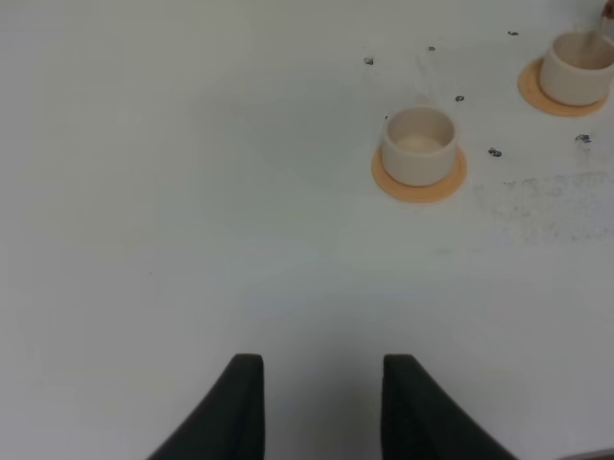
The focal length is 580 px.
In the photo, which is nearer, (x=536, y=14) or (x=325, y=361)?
(x=325, y=361)

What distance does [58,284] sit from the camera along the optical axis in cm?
41.3

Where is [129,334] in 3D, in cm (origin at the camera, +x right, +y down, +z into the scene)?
(-11.9, 6.6, 38.3)

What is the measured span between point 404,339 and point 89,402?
196mm

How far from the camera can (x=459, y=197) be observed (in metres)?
0.43

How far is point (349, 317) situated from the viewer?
0.38 meters

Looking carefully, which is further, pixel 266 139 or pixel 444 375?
pixel 266 139

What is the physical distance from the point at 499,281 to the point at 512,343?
0.149 feet

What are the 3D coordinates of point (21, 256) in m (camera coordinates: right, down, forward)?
(-0.213, 0.017, 0.431)

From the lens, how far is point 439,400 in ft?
0.33

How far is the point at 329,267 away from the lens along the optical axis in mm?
404

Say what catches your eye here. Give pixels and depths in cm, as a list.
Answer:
- white table (193,192): 45.8 cm

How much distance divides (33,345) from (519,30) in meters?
0.49

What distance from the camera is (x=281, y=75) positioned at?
539 mm

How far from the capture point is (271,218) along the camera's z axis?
435mm

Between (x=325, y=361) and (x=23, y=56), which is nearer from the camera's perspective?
(x=325, y=361)

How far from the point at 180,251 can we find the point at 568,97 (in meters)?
0.32

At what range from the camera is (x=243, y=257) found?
415 mm
